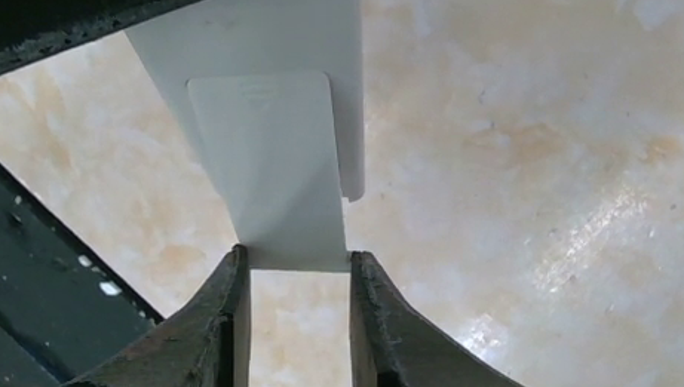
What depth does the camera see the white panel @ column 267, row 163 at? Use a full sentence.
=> The image puts the white panel @ column 267, row 163 at a depth of 4.9 in.
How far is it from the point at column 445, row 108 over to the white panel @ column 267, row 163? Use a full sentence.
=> Measured point to point, the point at column 445, row 108 and the white panel @ column 267, row 163 are 6.1 in apart.
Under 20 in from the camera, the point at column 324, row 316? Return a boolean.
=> True
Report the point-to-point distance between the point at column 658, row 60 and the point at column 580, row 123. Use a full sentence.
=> From the point at column 658, row 60 to the point at column 580, row 123 it is 1.4 in.
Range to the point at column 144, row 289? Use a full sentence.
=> The distance from the camera to the point at column 144, row 289 is 12.2 in.
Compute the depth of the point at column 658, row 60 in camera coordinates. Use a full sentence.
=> The image puts the point at column 658, row 60 at a depth of 9.7 in.
